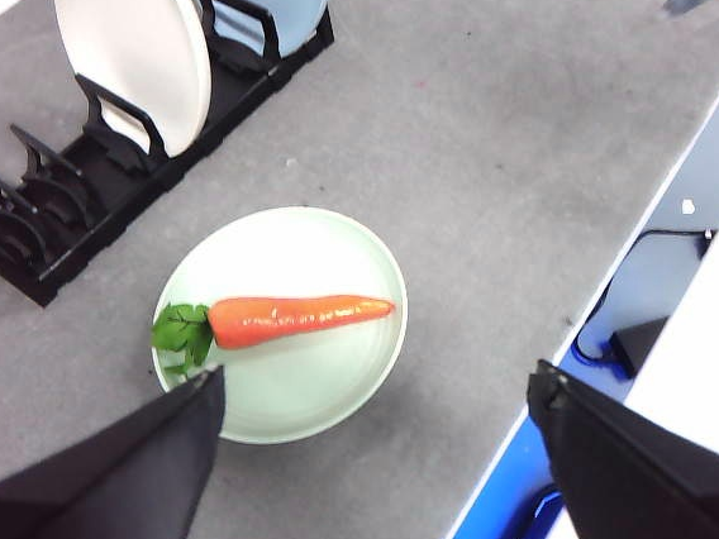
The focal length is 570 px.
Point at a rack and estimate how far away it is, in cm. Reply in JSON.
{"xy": [38, 232], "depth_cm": 50.4}
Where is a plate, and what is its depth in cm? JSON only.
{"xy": [291, 385], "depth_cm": 44.0}
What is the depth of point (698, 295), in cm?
43.9
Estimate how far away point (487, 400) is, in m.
0.422
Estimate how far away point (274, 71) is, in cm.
58.5
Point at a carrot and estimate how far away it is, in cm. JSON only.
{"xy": [238, 322], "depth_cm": 43.1}
